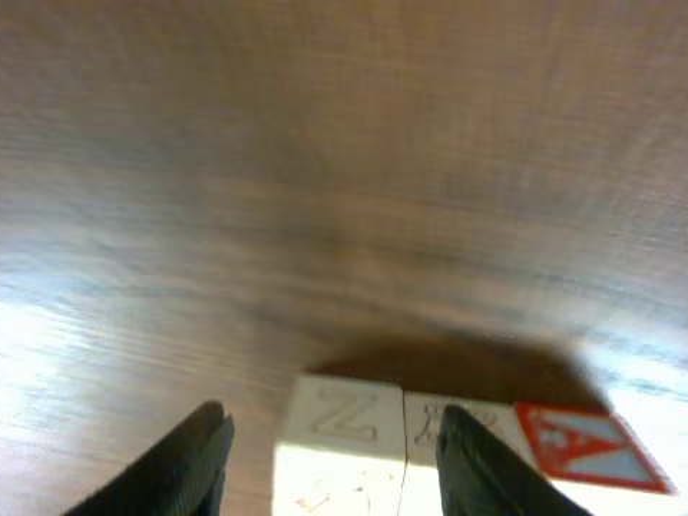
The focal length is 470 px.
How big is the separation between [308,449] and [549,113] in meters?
0.099

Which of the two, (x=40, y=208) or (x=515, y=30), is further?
(x=40, y=208)

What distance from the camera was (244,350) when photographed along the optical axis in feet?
0.456

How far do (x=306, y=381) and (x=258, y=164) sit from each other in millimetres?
64

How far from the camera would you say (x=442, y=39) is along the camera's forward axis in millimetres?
110

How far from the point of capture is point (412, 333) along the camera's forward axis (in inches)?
5.23

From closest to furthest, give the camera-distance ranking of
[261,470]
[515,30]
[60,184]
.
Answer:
[515,30]
[60,184]
[261,470]

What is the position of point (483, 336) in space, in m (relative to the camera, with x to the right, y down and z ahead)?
(0.039, 0.022, 0.131)

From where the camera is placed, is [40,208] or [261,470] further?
[261,470]

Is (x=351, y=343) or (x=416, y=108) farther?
(x=351, y=343)

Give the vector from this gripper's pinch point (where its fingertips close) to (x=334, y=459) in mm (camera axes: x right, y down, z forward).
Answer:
(1, 14, 16)

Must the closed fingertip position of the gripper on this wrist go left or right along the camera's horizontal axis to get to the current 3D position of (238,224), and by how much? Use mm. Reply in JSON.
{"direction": "left", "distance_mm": 26}

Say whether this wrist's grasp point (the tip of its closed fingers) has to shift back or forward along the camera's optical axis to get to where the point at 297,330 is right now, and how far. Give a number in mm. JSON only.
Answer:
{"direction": "forward", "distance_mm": 41}

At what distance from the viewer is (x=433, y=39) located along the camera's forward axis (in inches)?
4.34

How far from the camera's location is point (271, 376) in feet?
0.462

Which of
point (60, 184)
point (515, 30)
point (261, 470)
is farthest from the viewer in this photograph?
point (261, 470)

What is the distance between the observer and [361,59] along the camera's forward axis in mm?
113

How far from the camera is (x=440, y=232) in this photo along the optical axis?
0.406 ft

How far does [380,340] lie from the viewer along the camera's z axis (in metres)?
0.134

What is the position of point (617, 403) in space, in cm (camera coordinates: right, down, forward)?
(7.8, 4.1, 13.4)

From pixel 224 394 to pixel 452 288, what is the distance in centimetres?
7.7

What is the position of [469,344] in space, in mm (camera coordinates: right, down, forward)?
(35, 24, 132)

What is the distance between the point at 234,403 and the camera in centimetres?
14.5

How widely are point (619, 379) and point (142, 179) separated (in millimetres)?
144

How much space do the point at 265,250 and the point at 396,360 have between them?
0.049 m

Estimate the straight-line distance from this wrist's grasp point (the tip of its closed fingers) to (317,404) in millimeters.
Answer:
32

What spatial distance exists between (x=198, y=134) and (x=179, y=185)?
0.015 m
